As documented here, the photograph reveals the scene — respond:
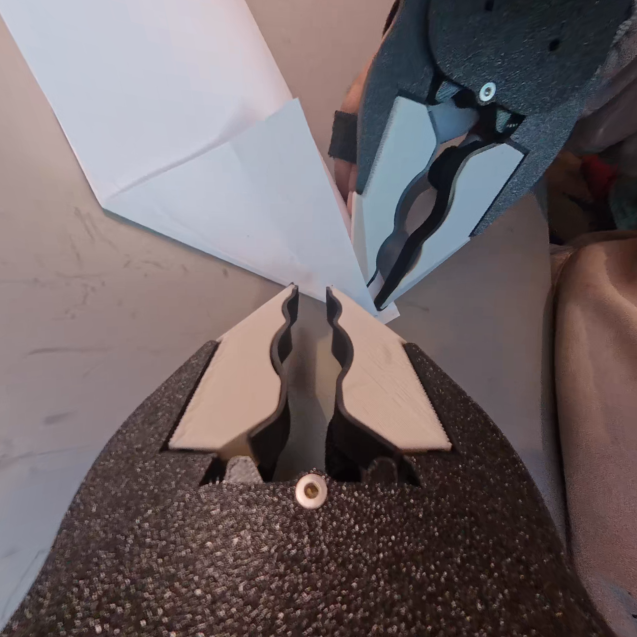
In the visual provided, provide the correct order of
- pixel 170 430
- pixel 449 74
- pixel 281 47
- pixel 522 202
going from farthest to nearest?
pixel 522 202 → pixel 281 47 → pixel 449 74 → pixel 170 430

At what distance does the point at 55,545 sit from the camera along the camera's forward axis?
0.339ft

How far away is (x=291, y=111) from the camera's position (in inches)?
5.49

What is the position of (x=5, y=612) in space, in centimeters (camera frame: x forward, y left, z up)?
(9.6, 11.2, -10.5)

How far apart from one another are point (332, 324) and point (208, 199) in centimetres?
11.1

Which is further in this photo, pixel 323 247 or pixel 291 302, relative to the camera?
pixel 323 247

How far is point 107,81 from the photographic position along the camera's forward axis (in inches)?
6.38

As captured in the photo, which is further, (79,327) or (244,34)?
(244,34)

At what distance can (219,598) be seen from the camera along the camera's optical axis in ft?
0.130

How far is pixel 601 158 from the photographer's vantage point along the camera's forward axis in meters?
0.279

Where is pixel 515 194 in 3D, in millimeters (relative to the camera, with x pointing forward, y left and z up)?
(136, -98, 62)

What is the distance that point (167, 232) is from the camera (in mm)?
154

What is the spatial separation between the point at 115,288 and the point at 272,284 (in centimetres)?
8.1

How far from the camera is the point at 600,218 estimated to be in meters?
0.952

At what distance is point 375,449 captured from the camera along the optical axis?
6.8 cm

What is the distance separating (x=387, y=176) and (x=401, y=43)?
4.6 centimetres

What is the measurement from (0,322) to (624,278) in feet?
1.315
